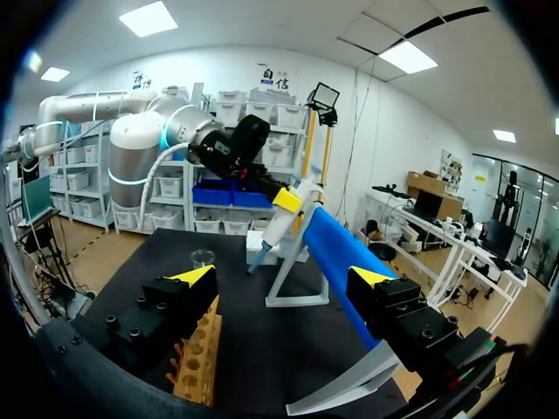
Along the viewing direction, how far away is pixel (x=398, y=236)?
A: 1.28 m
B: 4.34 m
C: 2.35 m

C

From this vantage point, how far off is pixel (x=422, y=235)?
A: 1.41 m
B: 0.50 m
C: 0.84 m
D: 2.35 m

D

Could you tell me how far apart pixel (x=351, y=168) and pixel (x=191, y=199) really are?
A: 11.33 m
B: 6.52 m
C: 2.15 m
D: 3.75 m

C

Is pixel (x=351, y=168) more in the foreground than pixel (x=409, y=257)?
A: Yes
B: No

B

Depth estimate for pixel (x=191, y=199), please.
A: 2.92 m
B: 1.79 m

B

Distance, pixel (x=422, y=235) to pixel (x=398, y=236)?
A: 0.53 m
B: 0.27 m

A

